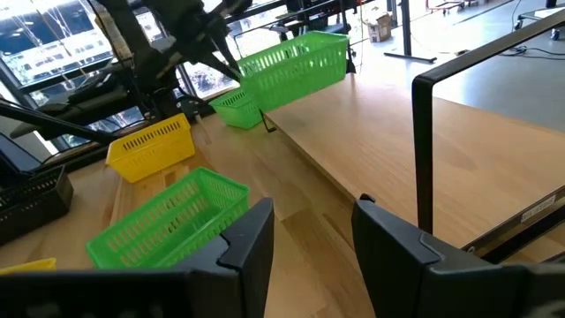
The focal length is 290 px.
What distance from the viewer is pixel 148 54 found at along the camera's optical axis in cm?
60.2

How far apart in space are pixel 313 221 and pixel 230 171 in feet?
0.618

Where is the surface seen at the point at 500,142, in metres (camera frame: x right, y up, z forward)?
(0.208, 0.017, 0.278)

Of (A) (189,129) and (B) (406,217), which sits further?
(A) (189,129)

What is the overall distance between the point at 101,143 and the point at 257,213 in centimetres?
71.4

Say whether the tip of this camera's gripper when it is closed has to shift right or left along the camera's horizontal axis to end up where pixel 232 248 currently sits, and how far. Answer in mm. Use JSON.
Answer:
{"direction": "left", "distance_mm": 23}

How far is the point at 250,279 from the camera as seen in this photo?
0.065 metres

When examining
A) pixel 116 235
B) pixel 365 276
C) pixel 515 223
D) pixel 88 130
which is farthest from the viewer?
pixel 88 130

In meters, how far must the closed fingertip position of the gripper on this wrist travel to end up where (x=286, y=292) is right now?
0.177

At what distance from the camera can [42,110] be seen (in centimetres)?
94.0

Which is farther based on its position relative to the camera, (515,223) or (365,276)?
(515,223)

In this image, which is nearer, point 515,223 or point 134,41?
point 515,223

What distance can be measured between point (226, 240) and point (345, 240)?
237 mm

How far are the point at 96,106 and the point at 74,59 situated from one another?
2.954m

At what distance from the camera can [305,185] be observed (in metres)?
0.377

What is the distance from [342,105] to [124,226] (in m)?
0.340

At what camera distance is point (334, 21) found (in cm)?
290.8

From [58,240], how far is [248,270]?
493 mm

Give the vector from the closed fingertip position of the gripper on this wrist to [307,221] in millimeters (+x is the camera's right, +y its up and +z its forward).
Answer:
(13, -50, 214)

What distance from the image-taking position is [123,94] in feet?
3.310

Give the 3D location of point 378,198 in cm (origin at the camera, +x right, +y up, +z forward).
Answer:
(8.3, -3.5, 26.0)

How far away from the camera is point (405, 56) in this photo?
3.230m

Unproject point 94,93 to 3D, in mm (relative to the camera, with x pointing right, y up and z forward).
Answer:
(-689, 240, 1016)

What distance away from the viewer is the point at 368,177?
0.289 m

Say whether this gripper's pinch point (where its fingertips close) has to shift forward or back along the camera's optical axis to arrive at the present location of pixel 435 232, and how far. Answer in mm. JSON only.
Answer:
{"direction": "forward", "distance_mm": 104}

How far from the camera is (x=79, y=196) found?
0.526 m

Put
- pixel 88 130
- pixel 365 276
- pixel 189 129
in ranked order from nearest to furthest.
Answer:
1. pixel 365 276
2. pixel 189 129
3. pixel 88 130
